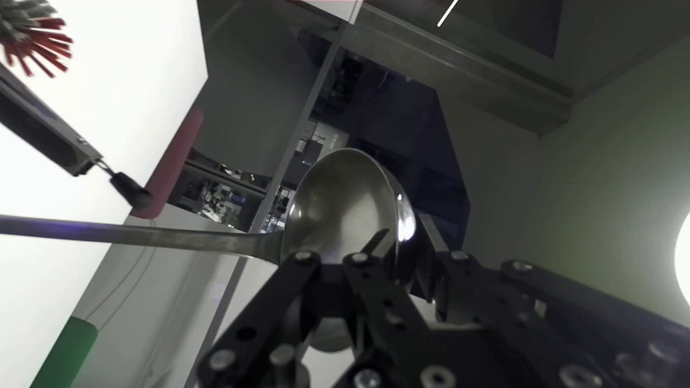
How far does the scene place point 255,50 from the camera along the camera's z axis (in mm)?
2329

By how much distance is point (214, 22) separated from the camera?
90.80 inches

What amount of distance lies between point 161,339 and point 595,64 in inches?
131.43

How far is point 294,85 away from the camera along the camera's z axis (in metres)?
2.329

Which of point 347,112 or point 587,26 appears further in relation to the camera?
point 347,112

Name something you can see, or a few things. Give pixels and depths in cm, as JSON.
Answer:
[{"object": "red-tipped brush", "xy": [41, 43], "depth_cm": 27.5}]

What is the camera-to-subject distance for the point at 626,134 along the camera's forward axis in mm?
2177

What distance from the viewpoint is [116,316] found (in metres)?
1.936

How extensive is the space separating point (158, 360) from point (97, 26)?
1788 millimetres

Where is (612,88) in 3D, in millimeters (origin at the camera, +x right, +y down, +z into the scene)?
(1798, -694, 2431)

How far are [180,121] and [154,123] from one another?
19.3 centimetres

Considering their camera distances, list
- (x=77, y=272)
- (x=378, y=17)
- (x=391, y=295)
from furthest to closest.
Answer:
1. (x=378, y=17)
2. (x=77, y=272)
3. (x=391, y=295)

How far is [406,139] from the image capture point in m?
3.910

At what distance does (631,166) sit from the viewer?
206.3 centimetres

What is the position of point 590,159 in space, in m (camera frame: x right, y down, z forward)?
(1.632, -0.223, 2.406)

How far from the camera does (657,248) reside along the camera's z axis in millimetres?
1746

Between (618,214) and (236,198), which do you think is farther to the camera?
(236,198)

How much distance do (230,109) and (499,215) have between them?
7.369 ft
